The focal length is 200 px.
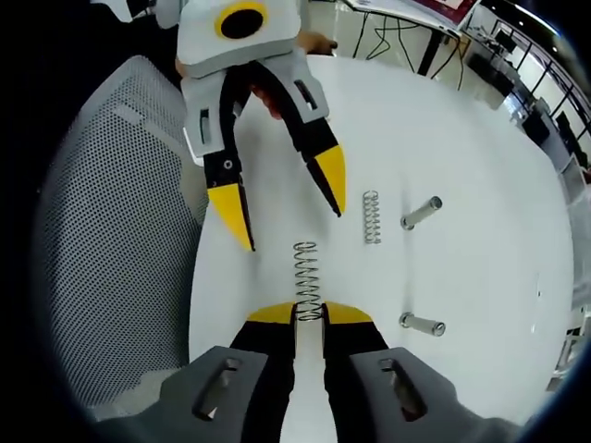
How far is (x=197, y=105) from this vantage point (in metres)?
0.101

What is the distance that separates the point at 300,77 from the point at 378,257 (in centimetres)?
16.9

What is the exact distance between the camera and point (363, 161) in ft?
0.695

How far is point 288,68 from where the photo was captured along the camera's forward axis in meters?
0.105

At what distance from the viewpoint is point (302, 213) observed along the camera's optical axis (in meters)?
0.195

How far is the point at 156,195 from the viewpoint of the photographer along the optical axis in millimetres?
165

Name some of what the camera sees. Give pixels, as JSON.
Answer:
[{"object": "mesh chair", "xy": [119, 231]}]

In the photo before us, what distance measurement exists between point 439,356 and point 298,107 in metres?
0.274

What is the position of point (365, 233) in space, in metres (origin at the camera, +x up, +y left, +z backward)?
(-0.012, -0.069, -0.184)

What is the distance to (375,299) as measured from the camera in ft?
0.534

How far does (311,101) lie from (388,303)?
0.185 m

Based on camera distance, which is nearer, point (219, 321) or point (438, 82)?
point (219, 321)

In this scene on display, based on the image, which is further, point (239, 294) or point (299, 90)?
point (239, 294)

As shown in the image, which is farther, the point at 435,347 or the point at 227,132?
the point at 435,347

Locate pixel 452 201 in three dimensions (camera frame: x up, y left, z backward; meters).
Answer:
(0.025, -0.199, -0.189)

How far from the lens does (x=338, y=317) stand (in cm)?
8.9

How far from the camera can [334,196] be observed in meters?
0.132

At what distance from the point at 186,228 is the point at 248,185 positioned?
0.090 metres
